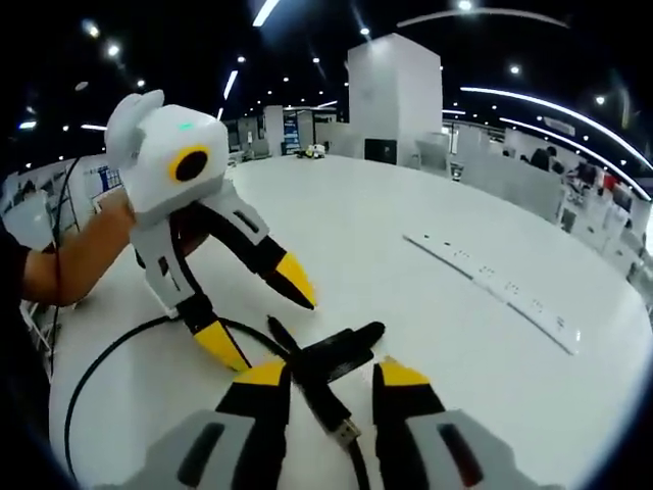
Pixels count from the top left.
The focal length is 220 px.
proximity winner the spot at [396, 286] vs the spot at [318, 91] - The spot at [396, 286]
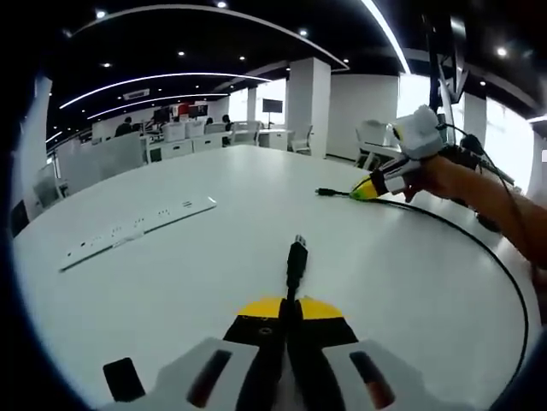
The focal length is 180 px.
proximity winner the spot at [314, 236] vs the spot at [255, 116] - The spot at [314, 236]
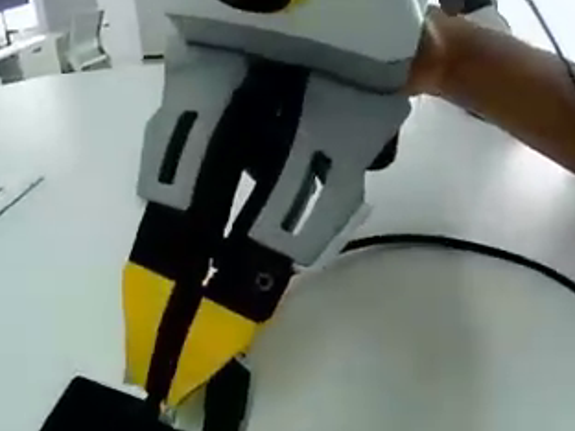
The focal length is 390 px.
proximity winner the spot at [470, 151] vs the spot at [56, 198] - The spot at [56, 198]
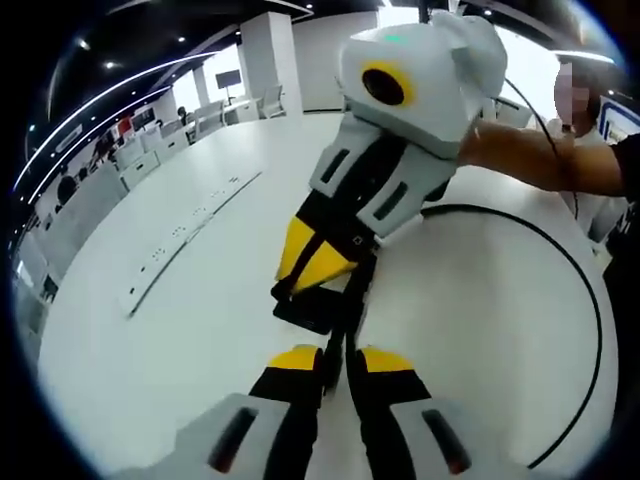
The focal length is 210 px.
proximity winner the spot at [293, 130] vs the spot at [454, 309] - The spot at [454, 309]
